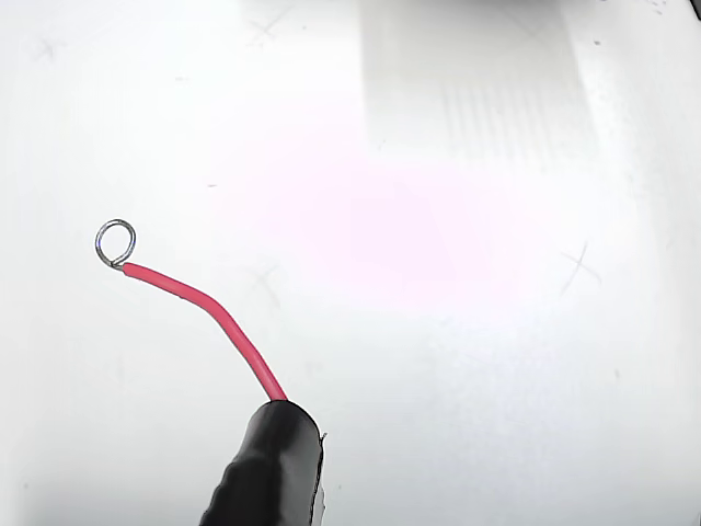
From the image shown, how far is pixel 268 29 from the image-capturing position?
312 mm

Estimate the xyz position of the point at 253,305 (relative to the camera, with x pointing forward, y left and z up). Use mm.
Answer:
(265, 41, -14)

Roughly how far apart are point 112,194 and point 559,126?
0.591ft

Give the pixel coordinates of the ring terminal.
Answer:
[115, 241]

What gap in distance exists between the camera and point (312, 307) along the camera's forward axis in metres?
0.264

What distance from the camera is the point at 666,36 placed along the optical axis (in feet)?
1.008

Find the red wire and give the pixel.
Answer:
[214, 306]

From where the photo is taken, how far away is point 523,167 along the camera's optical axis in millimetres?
281

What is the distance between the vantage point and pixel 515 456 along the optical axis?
239 mm

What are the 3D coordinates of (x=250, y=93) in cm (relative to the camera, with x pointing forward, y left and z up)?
(29.9, 4.9, 7.0)

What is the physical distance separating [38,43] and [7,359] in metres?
0.164

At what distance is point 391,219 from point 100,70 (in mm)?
155

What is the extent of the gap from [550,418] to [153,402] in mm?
136

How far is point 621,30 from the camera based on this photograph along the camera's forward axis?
1.014 ft

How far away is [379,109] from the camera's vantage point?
11.58 inches

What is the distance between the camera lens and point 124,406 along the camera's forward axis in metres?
0.250
